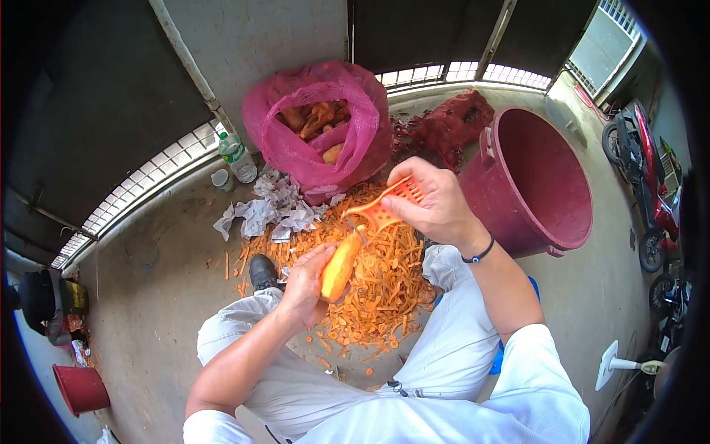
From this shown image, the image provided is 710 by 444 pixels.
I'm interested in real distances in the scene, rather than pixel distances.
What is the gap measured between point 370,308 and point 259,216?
21.93 inches

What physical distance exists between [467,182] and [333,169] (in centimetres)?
39.9

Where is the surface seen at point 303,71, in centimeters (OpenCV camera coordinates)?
(-16.3, -51.7, 62.3)

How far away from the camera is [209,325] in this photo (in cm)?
33.8

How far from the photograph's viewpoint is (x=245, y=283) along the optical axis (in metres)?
0.85

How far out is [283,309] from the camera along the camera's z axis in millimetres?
285

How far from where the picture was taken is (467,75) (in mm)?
1155

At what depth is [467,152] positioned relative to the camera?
1009mm

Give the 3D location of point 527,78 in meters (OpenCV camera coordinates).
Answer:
(1.467, -1.229, 1.154)

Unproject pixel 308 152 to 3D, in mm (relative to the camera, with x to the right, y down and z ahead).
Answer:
(-122, -204, 602)

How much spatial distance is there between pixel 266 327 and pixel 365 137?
1.669 feet

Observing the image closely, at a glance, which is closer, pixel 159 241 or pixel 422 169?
pixel 422 169

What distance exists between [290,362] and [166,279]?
3.115 ft

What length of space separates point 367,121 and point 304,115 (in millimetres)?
229

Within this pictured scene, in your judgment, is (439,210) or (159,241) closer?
(439,210)

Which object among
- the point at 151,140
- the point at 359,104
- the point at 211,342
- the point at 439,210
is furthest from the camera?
the point at 151,140

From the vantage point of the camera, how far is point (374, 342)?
0.78 m

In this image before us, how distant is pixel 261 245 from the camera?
885mm

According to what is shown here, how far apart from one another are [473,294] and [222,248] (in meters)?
0.96

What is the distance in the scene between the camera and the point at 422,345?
0.41 metres

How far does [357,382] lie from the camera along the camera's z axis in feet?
2.42

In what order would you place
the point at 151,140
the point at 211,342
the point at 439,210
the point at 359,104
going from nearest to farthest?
the point at 439,210, the point at 211,342, the point at 359,104, the point at 151,140

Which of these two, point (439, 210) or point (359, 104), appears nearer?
point (439, 210)
